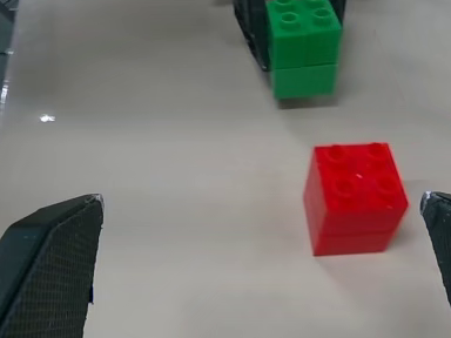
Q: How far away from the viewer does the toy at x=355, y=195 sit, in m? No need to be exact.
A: 0.17 metres
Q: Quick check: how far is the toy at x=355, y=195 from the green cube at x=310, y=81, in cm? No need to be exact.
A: 8 centimetres
